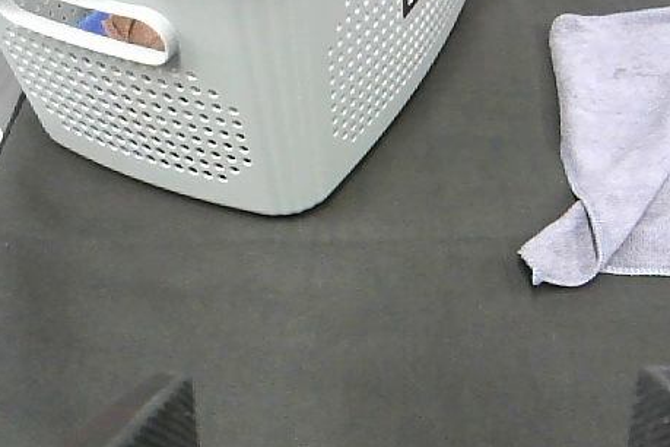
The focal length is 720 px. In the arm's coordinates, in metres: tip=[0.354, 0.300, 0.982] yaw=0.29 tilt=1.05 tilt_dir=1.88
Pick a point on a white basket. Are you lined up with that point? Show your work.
White basket: pixel (295, 53)
Where the gripper would land if lowered vertically: below the image
Offset right in the image ~ -0.064 m
Offset up in the image ~ 0.268 m
Image right, in the arm's axes = (cos(yaw), sin(yaw)) = (cos(0.29), sin(0.29)) = (0.958, 0.286)
Image up, in the arm's axes = (-sin(yaw), cos(yaw)) = (-0.286, 0.958)
Move = offset right * image right + offset up * image up = -0.064 * (0.958, 0.286) + 0.268 * (-0.286, 0.958) = (-0.138, 0.238) m
Target = tip + move = (0.354, 0.300) + (-0.138, 0.238) = (0.216, 0.538) m
Length of the move = sqrt((-0.138)**2 + 0.238**2) = 0.275 m
Lined up (within 0.02 m)? 0.275 >= 0.02, so no
